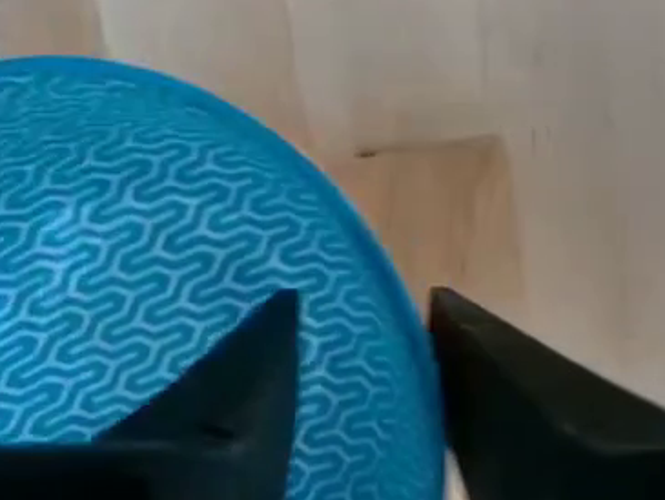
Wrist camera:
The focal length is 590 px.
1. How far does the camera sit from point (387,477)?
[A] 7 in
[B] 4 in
[B]
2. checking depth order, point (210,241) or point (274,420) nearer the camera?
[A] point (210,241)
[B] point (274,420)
[B]
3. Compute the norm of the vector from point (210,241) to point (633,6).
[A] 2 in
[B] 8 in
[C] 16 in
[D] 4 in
[D]
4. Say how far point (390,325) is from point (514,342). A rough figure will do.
1 in
